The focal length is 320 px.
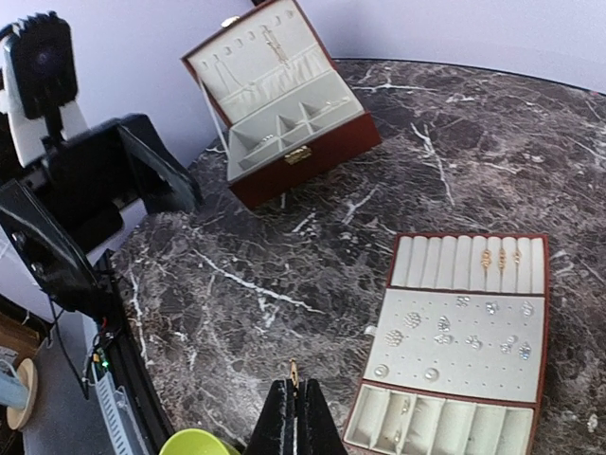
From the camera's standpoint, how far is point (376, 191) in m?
0.402

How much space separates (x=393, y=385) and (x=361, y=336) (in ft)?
0.229

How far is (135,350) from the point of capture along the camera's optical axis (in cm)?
45.8

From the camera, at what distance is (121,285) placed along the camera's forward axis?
0.591 metres

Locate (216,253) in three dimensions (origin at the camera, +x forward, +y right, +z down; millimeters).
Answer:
(493, -120, 39)

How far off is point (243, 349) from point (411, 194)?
272 millimetres

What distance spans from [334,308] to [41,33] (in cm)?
34.1

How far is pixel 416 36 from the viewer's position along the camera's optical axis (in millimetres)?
511

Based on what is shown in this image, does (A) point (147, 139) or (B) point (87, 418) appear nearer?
(A) point (147, 139)

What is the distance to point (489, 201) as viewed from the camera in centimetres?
31.3

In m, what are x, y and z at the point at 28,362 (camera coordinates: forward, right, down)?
(0.599, -0.692, 0.350)

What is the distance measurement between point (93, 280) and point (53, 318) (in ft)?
2.693

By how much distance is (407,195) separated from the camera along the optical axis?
1.231ft

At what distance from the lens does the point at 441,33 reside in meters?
0.465

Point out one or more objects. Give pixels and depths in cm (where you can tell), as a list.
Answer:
- tray (436, 260): 29.0 cm
- small gold ring (294, 369)

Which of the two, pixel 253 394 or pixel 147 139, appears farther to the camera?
pixel 253 394

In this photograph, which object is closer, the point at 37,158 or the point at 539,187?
the point at 37,158

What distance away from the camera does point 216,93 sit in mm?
563
